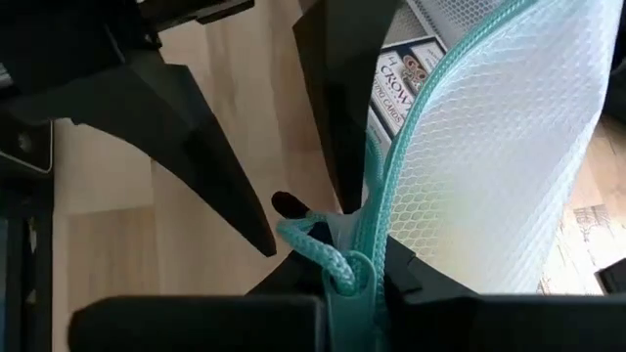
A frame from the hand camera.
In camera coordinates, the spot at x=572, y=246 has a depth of 274 millimeters.
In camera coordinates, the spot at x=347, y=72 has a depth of 82 millimeters.
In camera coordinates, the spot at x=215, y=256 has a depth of 197 millimeters.
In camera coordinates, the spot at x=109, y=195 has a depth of 191 millimeters.
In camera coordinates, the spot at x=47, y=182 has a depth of 178 millimeters.
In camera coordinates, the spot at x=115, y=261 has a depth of 182 millimeters.
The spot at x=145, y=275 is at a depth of 184 millimeters.
